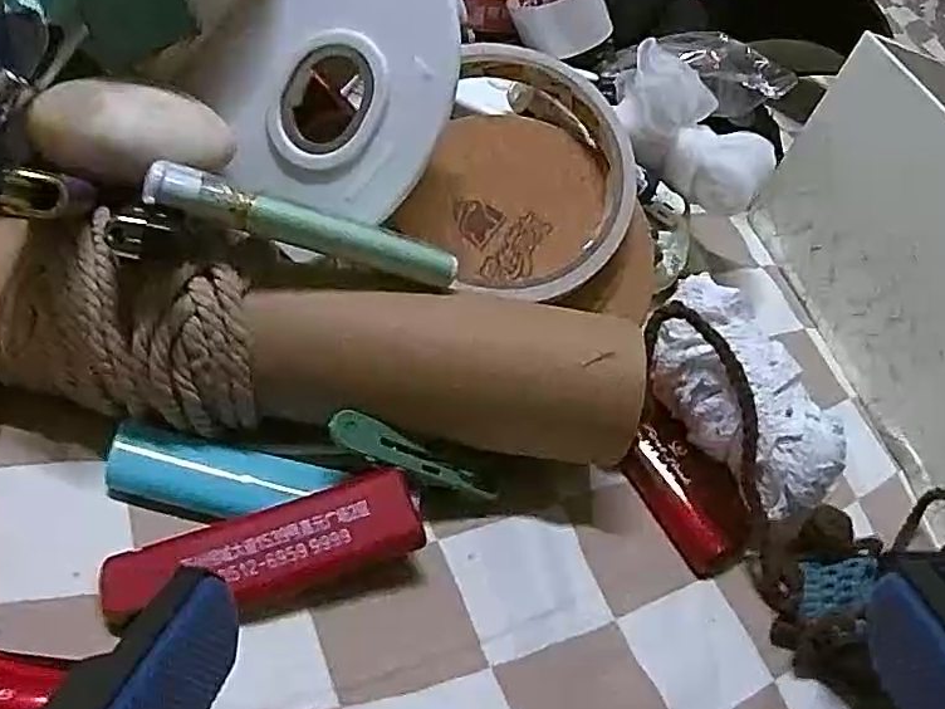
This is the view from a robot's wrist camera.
If a tracker's offset is estimated x minus true x (rightward positive), and it put the estimate on the brown cardboard tube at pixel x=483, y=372 when the truth was the white tape dispenser, is the offset positive or negative? Positive
If the arm must approach the white tape dispenser from the side without crossing over the brown cardboard tube in the image, should it come from the left or right? Left
Which has less clearance from the photo's bottom edge, the white tape dispenser or the brown cardboard tube? The brown cardboard tube
